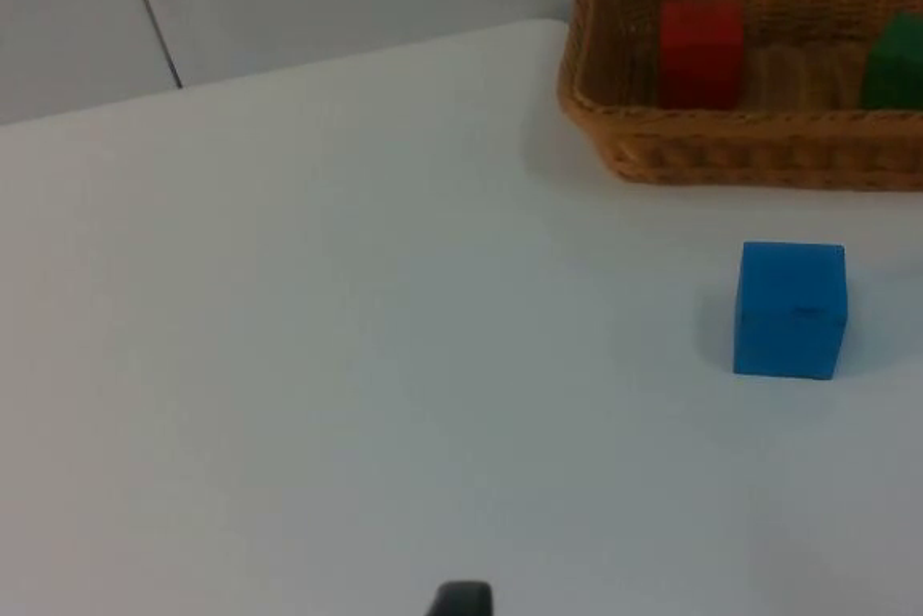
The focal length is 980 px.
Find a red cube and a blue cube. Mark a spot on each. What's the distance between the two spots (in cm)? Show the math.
Red cube: pixel (699, 31), depth ≈ 60.0 cm
Blue cube: pixel (792, 291), depth ≈ 47.3 cm
Difference in the image plane ≈ 17.0 cm
Depth difference = 60.0 − 47.3 = 12.7 cm
Distance = √(difference in the image plane² + depth difference²) = √(17.0² + 12.7²) = 21.2 cm
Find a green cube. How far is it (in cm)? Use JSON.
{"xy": [917, 66], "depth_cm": 56.4}
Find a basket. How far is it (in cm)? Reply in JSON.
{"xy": [795, 130], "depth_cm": 53.3}
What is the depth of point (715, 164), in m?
0.575
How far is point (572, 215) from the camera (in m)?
0.594
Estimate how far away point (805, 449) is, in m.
0.472
